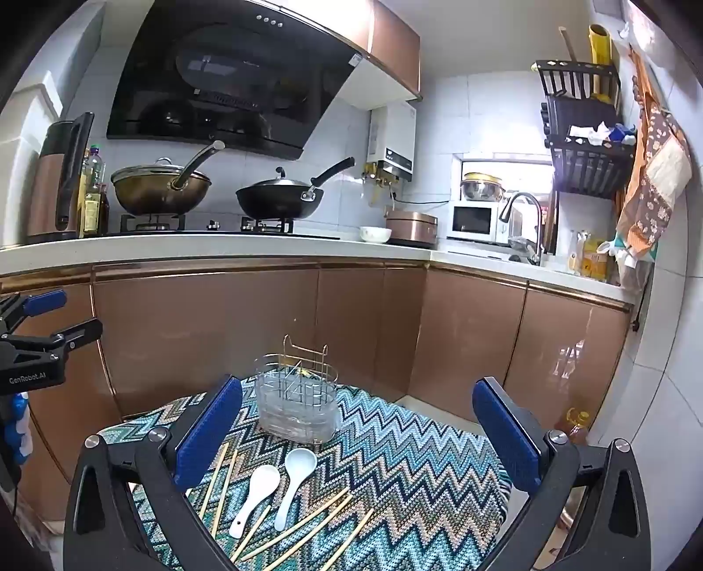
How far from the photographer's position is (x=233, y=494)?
0.917 ft

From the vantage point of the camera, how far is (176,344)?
47.5cm

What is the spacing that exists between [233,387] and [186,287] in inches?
18.76

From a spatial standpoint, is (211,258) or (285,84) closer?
(211,258)

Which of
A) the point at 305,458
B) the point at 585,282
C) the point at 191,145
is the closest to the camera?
the point at 305,458

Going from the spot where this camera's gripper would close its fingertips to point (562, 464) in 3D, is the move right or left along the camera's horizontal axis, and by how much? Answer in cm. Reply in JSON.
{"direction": "right", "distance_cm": 6.0}

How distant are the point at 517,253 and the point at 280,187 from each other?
1267 mm

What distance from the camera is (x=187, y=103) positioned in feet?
2.085

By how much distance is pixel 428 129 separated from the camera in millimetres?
1629

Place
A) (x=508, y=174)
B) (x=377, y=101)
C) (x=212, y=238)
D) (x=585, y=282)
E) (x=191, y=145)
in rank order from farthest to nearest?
(x=508, y=174)
(x=377, y=101)
(x=191, y=145)
(x=585, y=282)
(x=212, y=238)

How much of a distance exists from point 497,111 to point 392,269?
4.596ft

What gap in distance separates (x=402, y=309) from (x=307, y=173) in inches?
32.89

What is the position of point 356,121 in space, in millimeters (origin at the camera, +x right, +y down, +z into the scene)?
(-10, -1080, 1400)

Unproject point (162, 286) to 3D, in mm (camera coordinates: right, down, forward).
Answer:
(-384, -25, 433)

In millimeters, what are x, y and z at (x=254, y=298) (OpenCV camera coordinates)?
(-241, -2, 601)

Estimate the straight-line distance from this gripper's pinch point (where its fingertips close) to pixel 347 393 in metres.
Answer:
0.512

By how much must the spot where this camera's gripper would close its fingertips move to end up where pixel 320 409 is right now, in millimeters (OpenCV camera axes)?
(-61, 140, 278)

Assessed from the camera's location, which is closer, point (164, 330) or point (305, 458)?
point (305, 458)

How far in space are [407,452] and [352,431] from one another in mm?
113

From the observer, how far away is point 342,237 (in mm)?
1523

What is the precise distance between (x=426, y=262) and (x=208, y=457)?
116.2 centimetres

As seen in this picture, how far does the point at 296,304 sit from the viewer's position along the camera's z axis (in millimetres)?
699

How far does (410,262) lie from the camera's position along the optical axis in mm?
1063

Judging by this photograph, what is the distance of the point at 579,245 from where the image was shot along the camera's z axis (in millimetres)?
1054

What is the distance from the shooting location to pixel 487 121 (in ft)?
4.420

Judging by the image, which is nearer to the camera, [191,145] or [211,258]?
[211,258]

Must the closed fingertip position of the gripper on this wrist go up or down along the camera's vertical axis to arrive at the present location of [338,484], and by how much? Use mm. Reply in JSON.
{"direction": "down", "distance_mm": 243}
